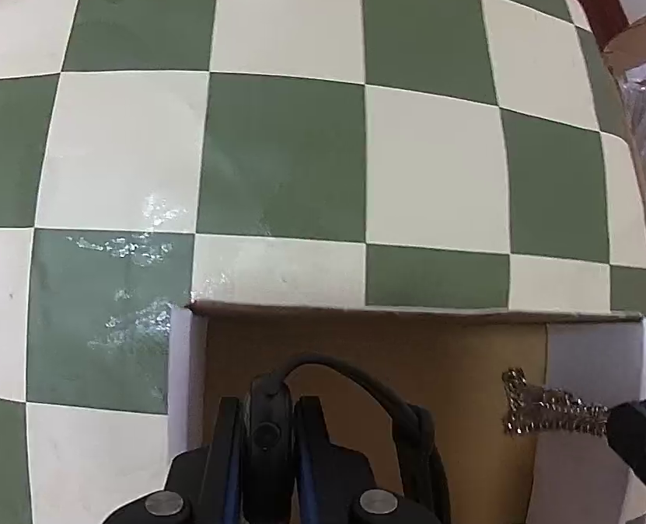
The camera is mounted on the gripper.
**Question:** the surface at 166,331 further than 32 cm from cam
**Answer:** No.

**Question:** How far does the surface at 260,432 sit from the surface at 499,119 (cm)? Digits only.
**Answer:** 20.7

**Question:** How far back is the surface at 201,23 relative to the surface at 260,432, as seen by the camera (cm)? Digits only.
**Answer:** 11.6

